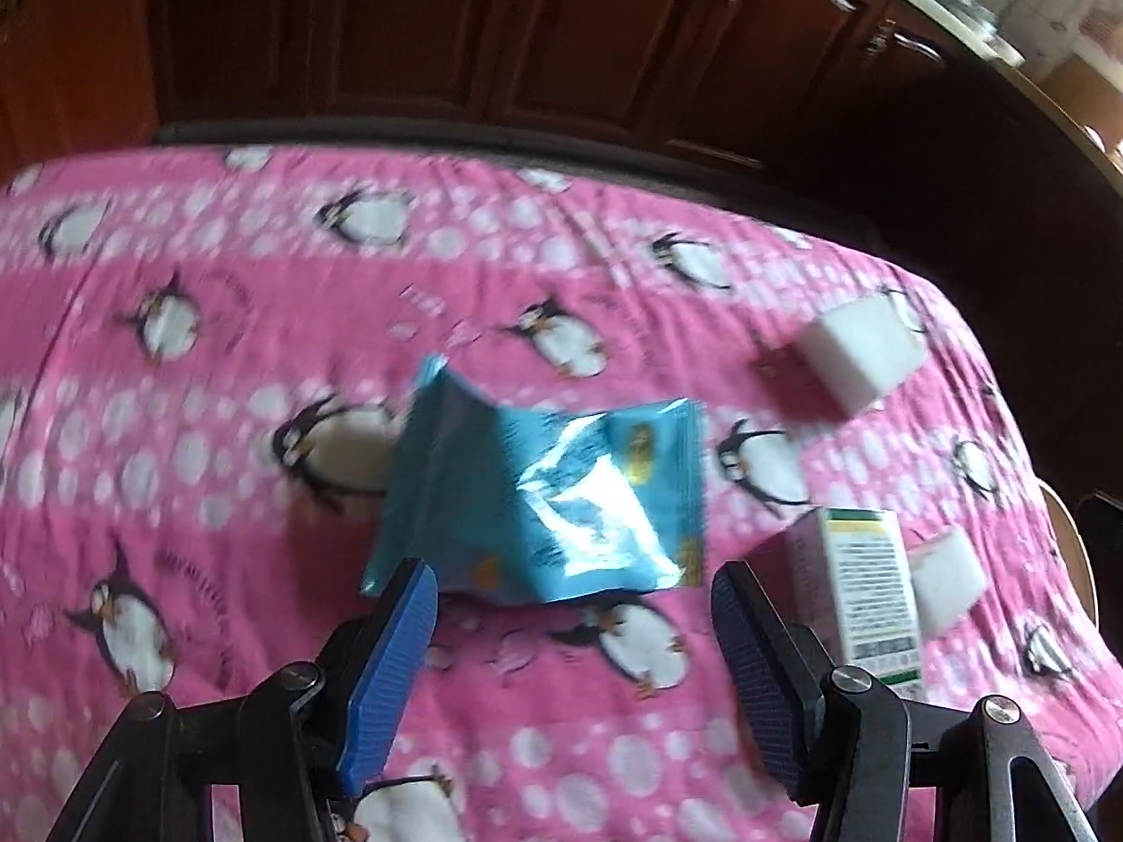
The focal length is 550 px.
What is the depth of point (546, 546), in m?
0.166
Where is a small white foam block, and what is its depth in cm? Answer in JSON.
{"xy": [951, 579], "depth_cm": 21.9}
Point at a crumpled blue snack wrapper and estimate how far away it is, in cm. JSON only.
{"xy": [544, 508], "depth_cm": 17.0}
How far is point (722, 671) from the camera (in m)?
0.203
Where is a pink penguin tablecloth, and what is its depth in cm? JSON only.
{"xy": [134, 410], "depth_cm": 18.1}
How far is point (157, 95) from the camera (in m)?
0.784
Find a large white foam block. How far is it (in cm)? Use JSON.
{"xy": [857, 352], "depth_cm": 27.5}
